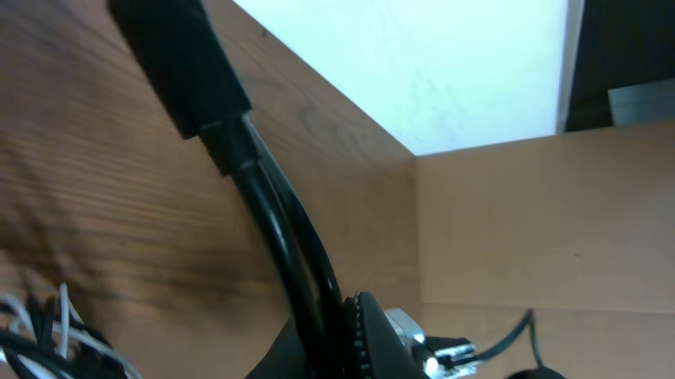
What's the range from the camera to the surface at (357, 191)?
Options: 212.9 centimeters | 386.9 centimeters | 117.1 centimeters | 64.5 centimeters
64.5 centimeters
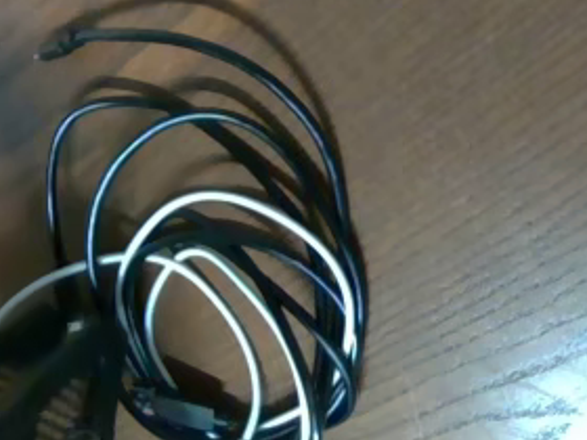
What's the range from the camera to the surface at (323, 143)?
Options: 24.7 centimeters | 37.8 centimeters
24.7 centimeters
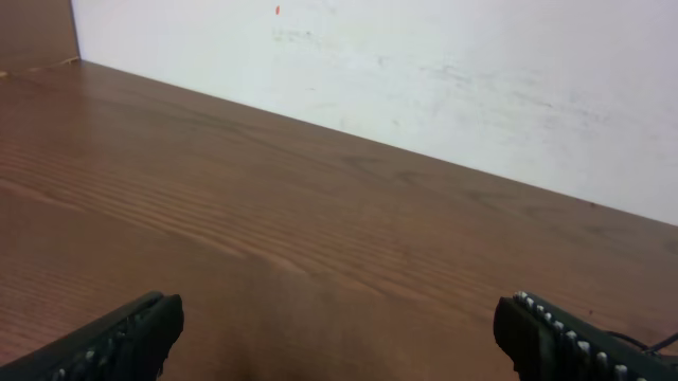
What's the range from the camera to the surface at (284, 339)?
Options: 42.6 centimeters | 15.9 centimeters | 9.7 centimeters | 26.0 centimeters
26.0 centimeters
